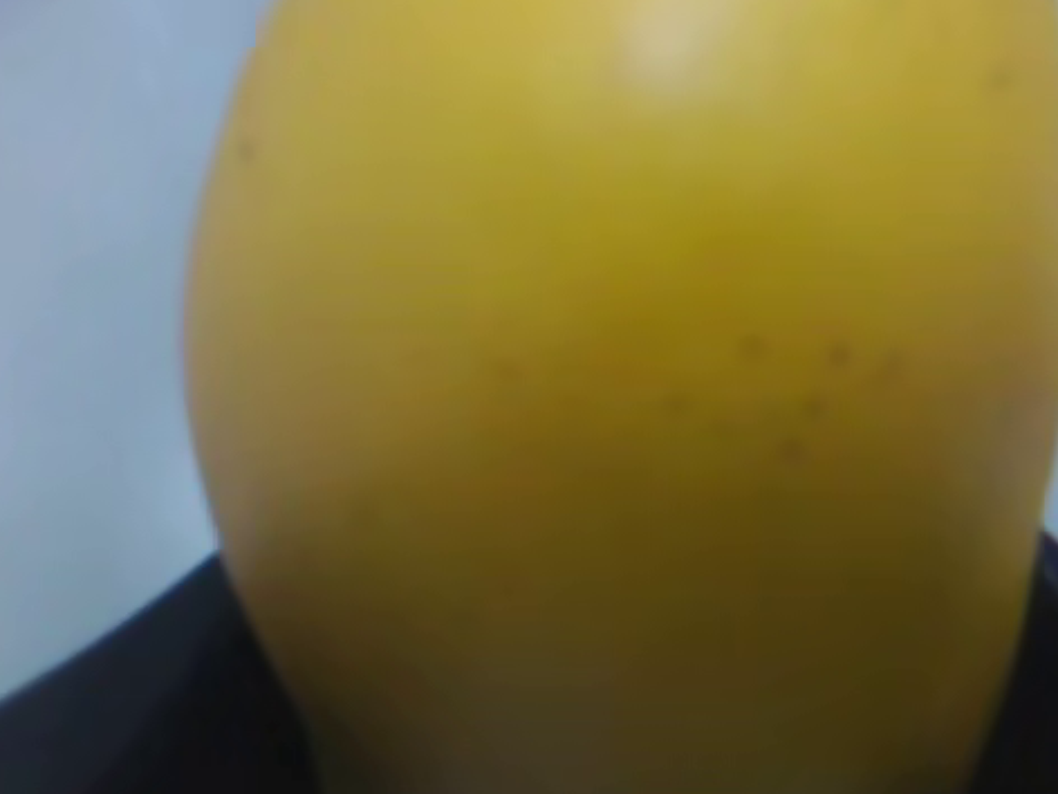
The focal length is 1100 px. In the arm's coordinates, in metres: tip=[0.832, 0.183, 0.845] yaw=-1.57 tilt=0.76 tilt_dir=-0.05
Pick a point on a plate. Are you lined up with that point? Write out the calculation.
Plate: at (57, 321)
Where the gripper would land, going straight down: (639, 583)
Offset right in the image ≈ -0.080 m
Offset up in the image ≈ 0.037 m
Image right, in the arm's axes = (cos(yaw), sin(yaw)) = (cos(-1.57), sin(-1.57)) = (0.001, -1.000)
Image up, in the arm's axes = (-sin(yaw), cos(yaw)) = (1.000, 0.001)
Move = offset right · image right + offset up · image up = -0.080 · (0.001, -1.000) + 0.037 · (1.000, 0.001) = (0.037, 0.080) m
Goal = tip + move = (0.832, 0.183) + (0.037, 0.080) = (0.869, 0.263) m
Distance to move = √(0.037² + 0.080²) = 0.088 m
Lined up (within 0.02 m)? 0.088 ≥ 0.02, so no
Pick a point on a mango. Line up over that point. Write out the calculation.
Mango: at (635, 299)
Where the gripper would land, going straight down: (639, 583)
Offset right in the image ≈ -0.005 m
Offset up in the image ≈ 0.009 m
Image right, in the arm's axes = (cos(yaw), sin(yaw)) = (cos(-1.57), sin(-1.57)) = (0.001, -1.000)
Image up, in the arm's axes = (-sin(yaw), cos(yaw)) = (1.000, 0.001)
Move = offset right · image right + offset up · image up = -0.005 · (0.001, -1.000) + 0.009 · (1.000, 0.001) = (0.009, 0.005) m
Goal = tip + move = (0.832, 0.183) + (0.009, 0.005) = (0.841, 0.188) m
Distance to move = √(0.009² + 0.005²) = 0.010 m
Lined up before the move (within 0.02 m)? 0.010 < 0.02, so yes
